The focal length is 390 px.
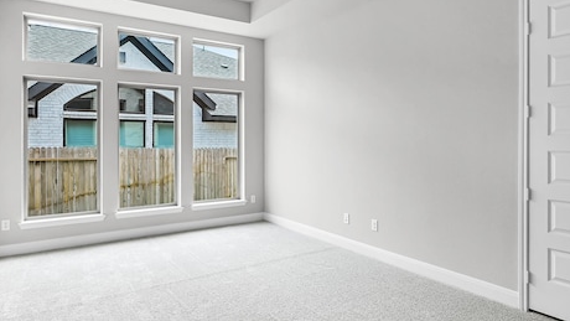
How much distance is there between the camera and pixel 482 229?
328 cm

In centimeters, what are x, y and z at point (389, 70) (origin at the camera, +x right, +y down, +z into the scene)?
(106, -93, 402)

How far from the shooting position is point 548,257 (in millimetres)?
2885

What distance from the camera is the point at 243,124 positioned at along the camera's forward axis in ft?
19.3

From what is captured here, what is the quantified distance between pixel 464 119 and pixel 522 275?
128cm

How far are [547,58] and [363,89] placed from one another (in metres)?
1.80

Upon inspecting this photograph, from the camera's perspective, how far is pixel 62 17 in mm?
4389

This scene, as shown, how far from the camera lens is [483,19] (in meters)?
3.20

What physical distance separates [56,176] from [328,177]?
3325 mm

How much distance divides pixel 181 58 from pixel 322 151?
7.56 feet

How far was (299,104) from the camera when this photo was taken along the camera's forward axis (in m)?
5.33

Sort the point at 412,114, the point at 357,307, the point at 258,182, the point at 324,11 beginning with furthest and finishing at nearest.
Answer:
the point at 258,182 → the point at 324,11 → the point at 412,114 → the point at 357,307

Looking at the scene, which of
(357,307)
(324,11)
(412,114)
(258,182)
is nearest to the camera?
(357,307)

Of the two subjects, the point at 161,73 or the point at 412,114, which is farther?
the point at 161,73

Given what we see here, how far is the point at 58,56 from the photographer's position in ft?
14.7

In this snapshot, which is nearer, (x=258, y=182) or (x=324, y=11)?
(x=324, y=11)

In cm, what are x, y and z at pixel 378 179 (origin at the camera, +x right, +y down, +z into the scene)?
(98, 19, 419)

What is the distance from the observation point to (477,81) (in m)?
3.27

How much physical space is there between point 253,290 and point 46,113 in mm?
3292

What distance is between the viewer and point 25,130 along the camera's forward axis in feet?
14.5

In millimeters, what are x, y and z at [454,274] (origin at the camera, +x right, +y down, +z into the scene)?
(1455, 980, 3481)

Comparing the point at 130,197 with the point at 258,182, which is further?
the point at 258,182

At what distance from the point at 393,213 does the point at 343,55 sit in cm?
188
